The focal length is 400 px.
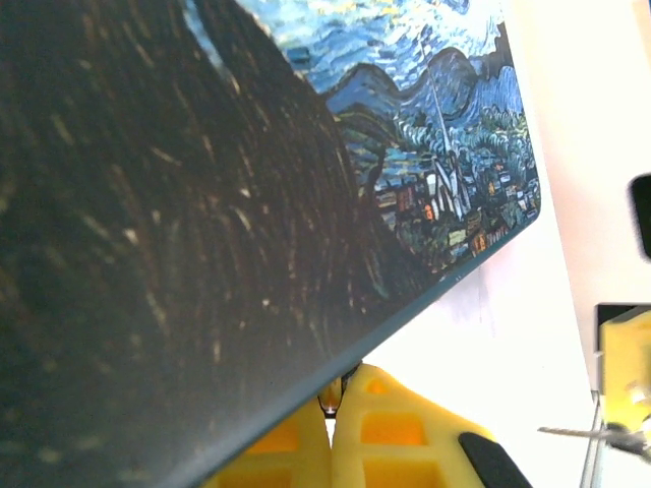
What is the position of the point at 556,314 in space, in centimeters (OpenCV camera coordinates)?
(25.5, 7.9, 43.8)

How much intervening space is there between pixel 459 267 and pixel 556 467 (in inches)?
15.59

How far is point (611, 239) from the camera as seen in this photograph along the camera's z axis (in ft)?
1.694

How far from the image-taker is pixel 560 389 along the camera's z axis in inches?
16.13

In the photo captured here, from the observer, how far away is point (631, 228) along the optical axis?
502 millimetres

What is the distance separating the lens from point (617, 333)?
132 millimetres

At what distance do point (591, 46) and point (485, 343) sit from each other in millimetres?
436

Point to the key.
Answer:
(581, 433)

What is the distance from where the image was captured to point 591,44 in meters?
0.489

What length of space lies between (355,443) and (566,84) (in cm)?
59.4

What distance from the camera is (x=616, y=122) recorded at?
19.25 inches

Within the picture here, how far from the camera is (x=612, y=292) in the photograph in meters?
0.528

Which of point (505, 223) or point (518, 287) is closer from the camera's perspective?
point (505, 223)

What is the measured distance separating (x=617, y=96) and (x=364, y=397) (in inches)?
22.74

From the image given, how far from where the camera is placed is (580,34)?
1.622 ft

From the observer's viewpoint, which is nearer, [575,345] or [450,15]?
[450,15]

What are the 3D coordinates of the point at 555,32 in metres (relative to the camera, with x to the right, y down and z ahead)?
(0.295, -0.272, 0.508)

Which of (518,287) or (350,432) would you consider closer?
(350,432)
